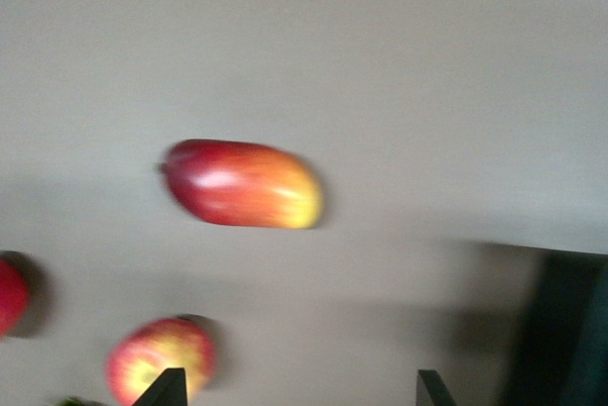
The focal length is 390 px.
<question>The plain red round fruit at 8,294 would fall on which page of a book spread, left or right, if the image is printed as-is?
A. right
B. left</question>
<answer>B.</answer>
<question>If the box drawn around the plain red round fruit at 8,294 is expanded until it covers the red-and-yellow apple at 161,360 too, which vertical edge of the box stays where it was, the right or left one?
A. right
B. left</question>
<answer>B.</answer>
